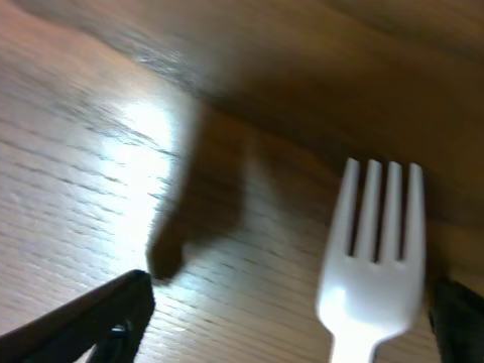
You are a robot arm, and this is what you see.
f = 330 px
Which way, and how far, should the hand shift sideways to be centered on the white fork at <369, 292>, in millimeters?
The lateral move that lines the hand up with the white fork at <369, 292> is 20 millimeters to the right.
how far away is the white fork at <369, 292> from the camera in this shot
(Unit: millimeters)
Along the camera's viewing axis, the white fork at <369, 292> is 82 millimeters out.
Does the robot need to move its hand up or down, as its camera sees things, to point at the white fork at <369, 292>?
Going by the hand-eye camera, the hand must shift toward the white fork at <369, 292> up.
